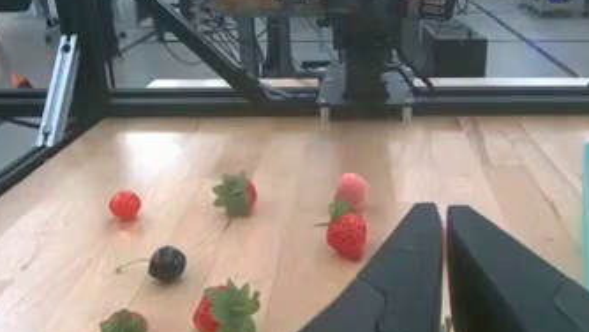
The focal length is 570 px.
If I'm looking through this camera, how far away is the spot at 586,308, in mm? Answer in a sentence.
The spot at 586,308 appears at a camera distance of 64 mm.
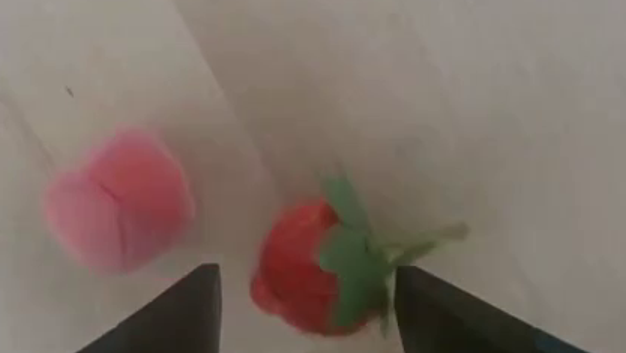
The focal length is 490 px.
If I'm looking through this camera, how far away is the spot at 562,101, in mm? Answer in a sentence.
The spot at 562,101 appears at a camera distance of 125 mm.
